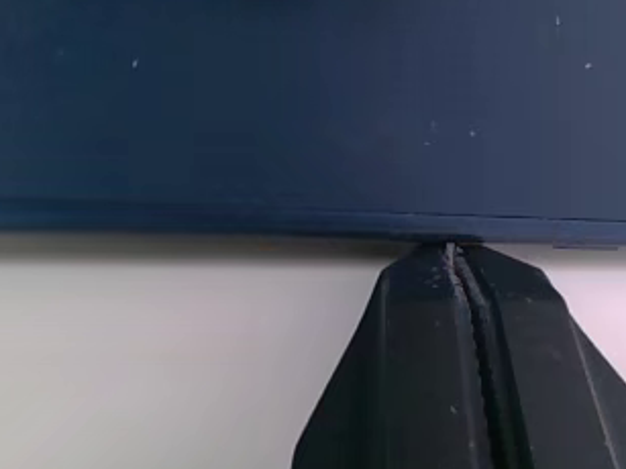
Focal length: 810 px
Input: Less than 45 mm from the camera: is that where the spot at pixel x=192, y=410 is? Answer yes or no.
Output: No
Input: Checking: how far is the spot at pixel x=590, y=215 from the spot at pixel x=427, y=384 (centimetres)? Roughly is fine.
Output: About 5 cm.
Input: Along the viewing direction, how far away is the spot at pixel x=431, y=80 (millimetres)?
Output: Roughly 93 mm.
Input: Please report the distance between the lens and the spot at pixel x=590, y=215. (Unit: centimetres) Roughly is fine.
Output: Maybe 10 cm.
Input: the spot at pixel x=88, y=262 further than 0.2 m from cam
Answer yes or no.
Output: No
